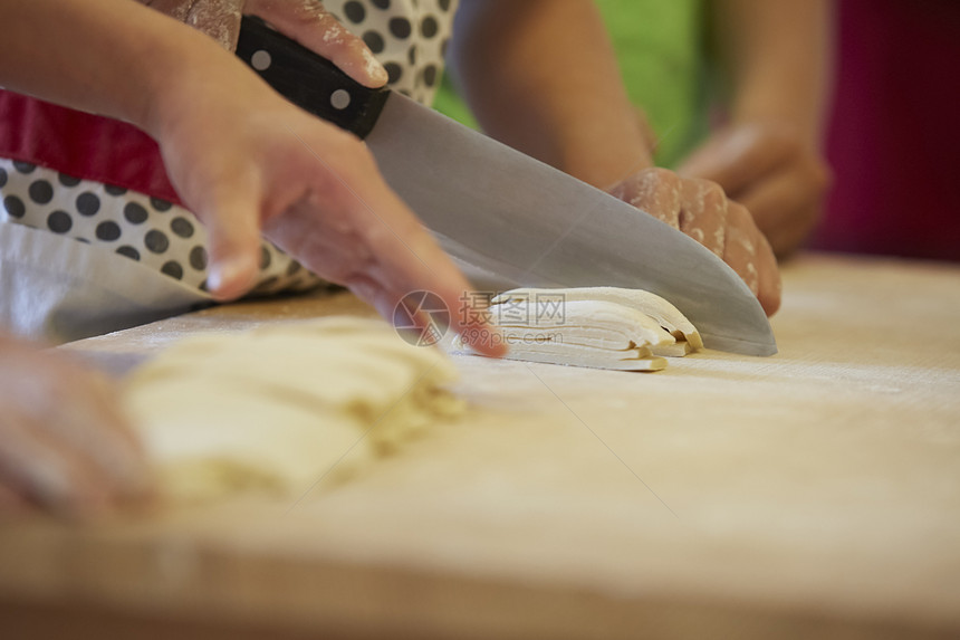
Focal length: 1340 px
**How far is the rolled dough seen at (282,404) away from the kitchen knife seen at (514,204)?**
roughly 23 centimeters

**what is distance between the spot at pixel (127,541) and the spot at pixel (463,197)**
About 30 centimeters apart.

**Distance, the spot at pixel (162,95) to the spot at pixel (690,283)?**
Approximately 27 centimeters.

